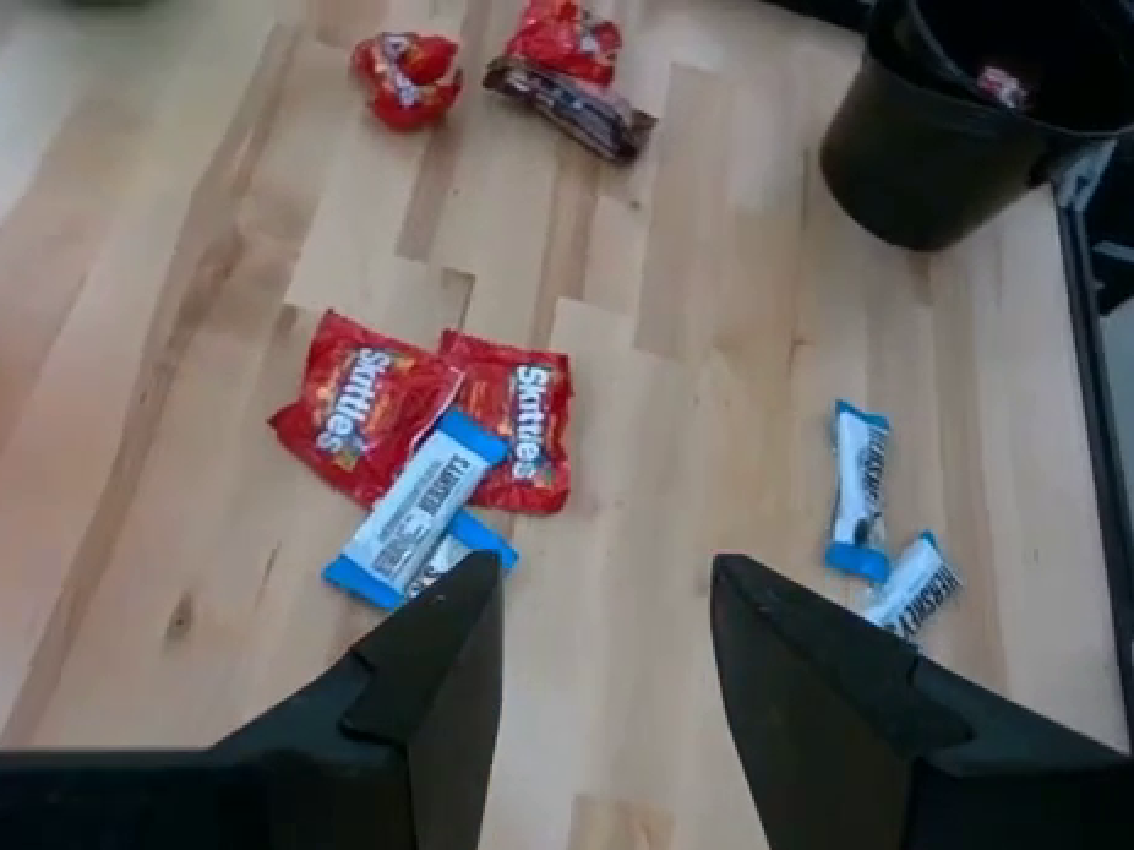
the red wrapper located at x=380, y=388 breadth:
0.056 m
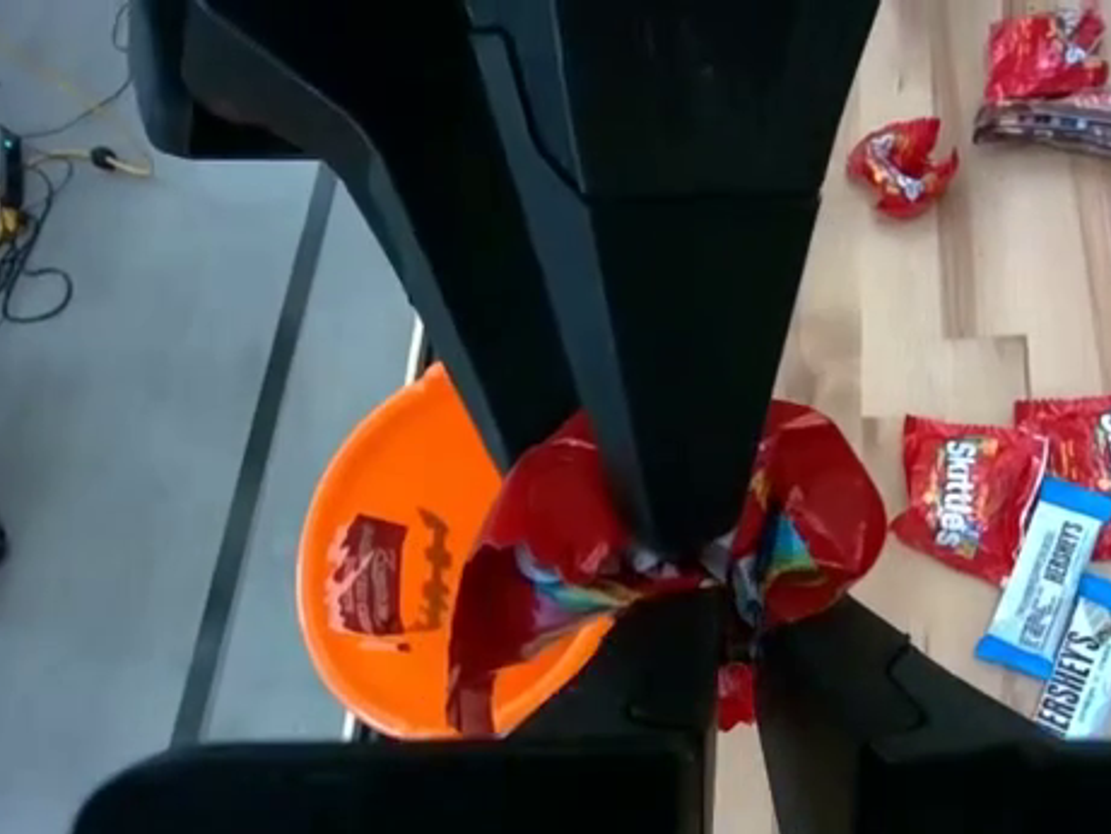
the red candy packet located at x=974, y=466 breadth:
0.056 m
